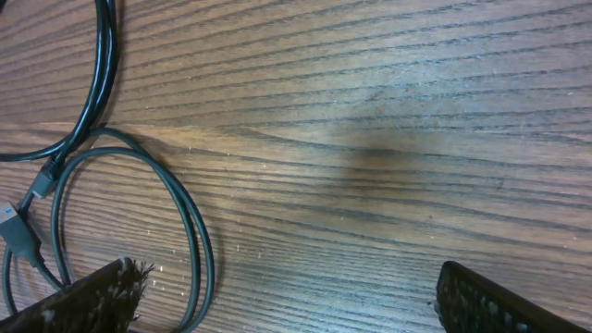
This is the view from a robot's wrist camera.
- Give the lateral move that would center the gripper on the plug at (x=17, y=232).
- Maybe 0.190 meters to the left.
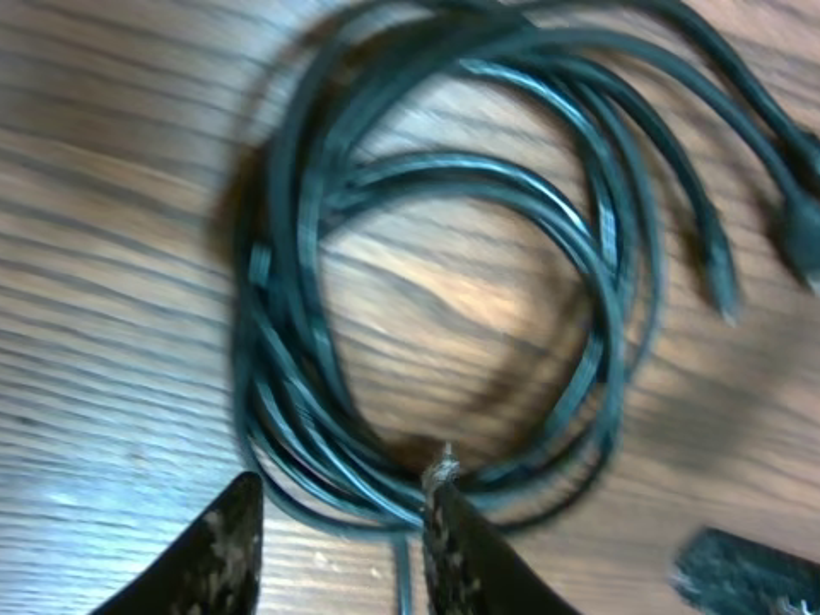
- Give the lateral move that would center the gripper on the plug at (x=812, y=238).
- Maybe 0.142 meters to the right.
